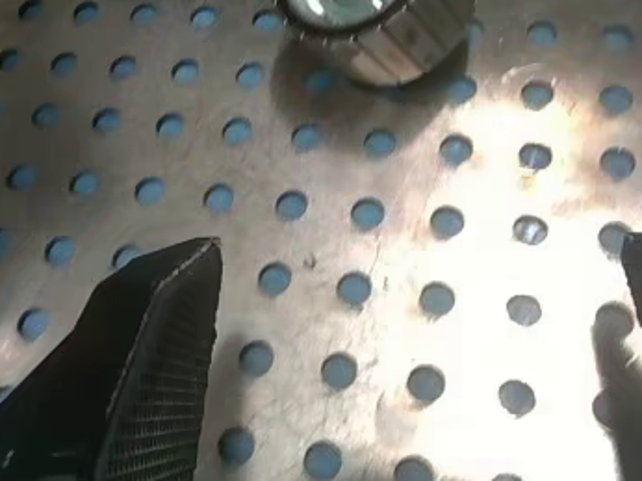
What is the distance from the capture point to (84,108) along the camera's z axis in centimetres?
15.9

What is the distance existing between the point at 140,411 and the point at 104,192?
0.277ft

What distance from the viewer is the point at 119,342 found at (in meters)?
0.075

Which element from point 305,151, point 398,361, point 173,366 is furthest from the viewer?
point 305,151

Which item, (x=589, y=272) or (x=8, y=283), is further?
(x=8, y=283)

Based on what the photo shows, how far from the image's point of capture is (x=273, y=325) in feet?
0.427

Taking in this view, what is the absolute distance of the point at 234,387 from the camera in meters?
0.127

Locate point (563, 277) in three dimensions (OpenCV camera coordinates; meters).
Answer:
(0.041, 0.006, 0.124)

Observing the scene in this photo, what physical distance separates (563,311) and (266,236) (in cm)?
5.5

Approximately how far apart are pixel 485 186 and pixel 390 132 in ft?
0.071

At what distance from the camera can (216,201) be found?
0.143 metres

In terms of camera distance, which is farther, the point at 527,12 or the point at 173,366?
the point at 527,12

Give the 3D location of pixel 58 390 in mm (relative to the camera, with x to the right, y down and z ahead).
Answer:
(-25, 14, 70)

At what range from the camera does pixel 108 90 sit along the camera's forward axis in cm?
15.9

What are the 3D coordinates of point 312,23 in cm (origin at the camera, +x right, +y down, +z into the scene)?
(-0.2, -4.0, 13.4)

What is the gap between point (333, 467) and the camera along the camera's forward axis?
11.8 cm

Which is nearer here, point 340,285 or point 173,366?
point 173,366

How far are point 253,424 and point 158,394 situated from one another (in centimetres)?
4.7

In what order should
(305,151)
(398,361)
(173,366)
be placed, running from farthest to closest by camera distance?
(305,151) > (398,361) > (173,366)

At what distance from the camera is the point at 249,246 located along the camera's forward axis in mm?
137

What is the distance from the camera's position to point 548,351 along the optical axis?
11.9 cm

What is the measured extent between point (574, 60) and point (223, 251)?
0.252ft

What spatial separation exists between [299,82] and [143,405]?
3.60 inches
